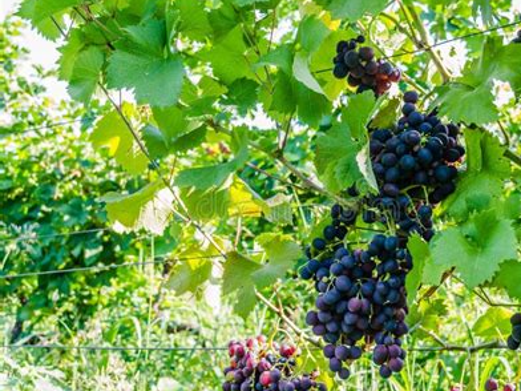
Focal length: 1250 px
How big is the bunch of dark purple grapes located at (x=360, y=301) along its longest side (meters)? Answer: I'd guess 0.19 m.
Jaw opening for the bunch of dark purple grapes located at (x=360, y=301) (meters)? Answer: 0.11 m wide.
